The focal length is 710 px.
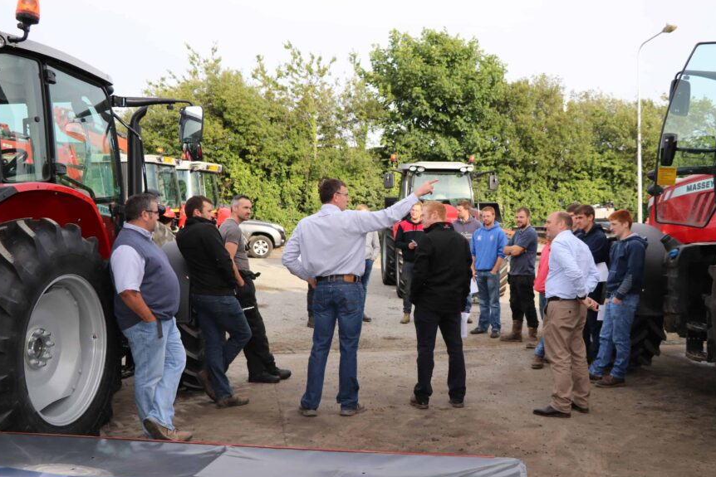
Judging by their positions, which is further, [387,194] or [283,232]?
[387,194]

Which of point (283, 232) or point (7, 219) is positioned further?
point (283, 232)

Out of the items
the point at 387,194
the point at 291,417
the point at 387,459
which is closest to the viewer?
the point at 387,459

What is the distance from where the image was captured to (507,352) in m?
7.84

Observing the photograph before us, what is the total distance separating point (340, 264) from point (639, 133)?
21018mm

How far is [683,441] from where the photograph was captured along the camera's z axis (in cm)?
475

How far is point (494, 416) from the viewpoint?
5436mm

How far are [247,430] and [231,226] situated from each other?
2.04 metres

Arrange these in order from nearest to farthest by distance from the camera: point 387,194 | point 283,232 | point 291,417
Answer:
1. point 291,417
2. point 283,232
3. point 387,194

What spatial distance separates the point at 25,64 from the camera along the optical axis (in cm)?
428

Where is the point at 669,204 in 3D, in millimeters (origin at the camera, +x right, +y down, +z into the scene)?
(2755, -302, 6291)

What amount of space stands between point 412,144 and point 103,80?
2364cm

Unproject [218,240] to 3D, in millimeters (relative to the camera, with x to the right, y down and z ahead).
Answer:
(-1068, 19, 5476)

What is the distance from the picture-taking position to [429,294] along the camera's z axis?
571cm

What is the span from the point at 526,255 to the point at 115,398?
4.78m

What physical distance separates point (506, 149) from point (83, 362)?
26312 mm

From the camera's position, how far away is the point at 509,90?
1191 inches

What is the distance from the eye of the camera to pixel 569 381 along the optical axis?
5391mm

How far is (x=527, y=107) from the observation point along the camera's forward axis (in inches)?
1176

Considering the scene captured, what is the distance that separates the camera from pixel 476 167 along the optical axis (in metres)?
28.4

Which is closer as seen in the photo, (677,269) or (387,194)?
(677,269)

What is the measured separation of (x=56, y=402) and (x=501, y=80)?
2783cm

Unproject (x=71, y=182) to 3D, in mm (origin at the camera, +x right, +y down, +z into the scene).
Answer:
(-1877, -365, 4687)
